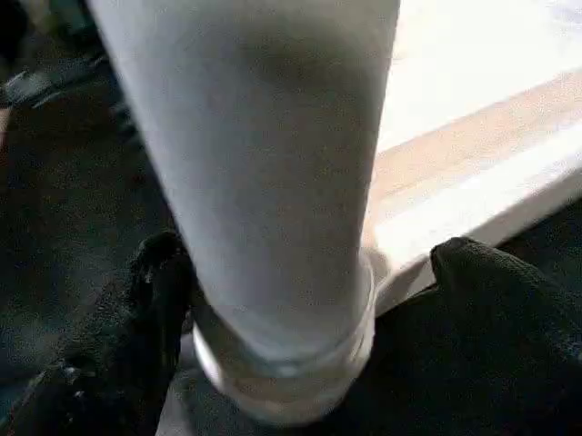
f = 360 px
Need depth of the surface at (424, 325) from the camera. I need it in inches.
~5.6in.
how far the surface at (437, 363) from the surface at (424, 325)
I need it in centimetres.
~1.5cm.
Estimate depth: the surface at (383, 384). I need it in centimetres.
~13.1cm.
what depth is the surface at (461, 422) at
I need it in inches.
~4.8in.
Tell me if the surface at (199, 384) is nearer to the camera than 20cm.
Yep.
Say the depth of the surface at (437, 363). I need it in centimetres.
~13.4cm.
